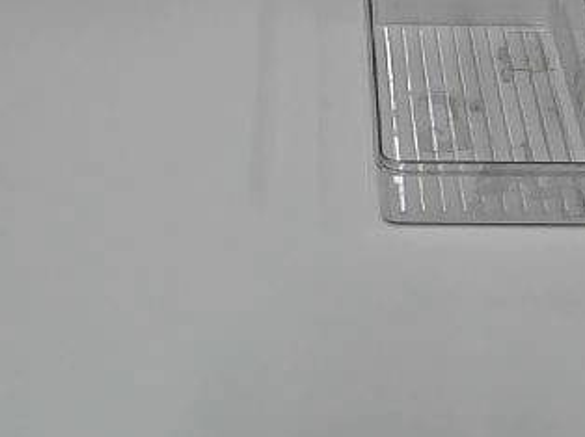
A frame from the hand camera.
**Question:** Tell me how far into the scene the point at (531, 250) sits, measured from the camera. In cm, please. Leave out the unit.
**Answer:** 46.3

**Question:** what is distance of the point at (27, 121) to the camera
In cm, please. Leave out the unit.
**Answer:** 52.6

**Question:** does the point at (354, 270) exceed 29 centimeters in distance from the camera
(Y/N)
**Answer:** Y

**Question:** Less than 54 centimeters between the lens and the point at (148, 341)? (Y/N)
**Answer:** Y

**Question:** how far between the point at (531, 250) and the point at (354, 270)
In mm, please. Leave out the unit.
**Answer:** 92

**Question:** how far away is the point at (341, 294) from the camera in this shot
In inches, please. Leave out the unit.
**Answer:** 17.5

